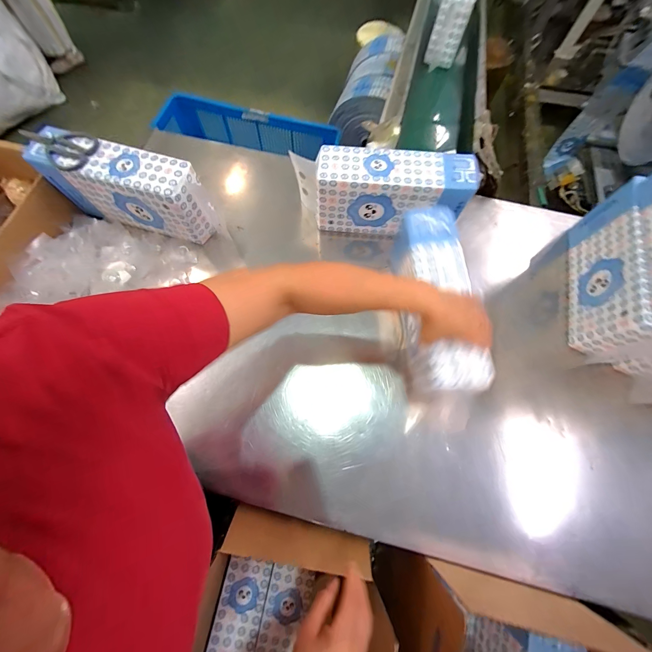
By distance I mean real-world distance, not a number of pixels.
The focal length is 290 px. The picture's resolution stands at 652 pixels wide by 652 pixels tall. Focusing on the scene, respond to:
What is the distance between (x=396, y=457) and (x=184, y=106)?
1623 millimetres

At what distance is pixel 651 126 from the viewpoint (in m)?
1.256

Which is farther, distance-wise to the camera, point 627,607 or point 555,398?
point 555,398

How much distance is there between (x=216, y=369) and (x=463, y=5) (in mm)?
1232

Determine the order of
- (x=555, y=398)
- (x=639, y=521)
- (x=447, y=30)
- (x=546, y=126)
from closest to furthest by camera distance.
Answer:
(x=639, y=521)
(x=555, y=398)
(x=447, y=30)
(x=546, y=126)

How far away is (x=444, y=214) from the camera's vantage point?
0.519 m

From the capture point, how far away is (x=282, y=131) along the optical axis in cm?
129.9

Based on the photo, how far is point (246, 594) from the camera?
0.588 m

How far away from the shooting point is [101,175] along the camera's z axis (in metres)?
0.540

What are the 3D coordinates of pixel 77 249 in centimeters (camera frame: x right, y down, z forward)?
(-53.1, -16.4, 61.9)

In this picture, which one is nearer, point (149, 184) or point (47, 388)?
point (47, 388)

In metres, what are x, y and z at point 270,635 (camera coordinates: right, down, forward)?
(-0.110, 0.612, 0.572)

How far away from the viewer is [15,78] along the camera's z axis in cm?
165.5

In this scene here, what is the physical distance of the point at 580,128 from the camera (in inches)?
62.32

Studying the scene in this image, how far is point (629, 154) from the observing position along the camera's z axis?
133.9 cm

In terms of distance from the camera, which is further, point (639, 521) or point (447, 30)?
point (447, 30)

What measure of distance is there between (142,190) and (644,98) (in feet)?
6.796

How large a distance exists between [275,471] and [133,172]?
621 millimetres

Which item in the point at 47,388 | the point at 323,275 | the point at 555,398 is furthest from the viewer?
the point at 555,398

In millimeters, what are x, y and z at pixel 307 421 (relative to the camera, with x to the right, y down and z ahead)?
(-37, 188, 571)

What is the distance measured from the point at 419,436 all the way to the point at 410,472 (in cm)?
6.6

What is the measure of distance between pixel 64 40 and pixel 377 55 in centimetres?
192.9

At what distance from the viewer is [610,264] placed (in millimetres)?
570
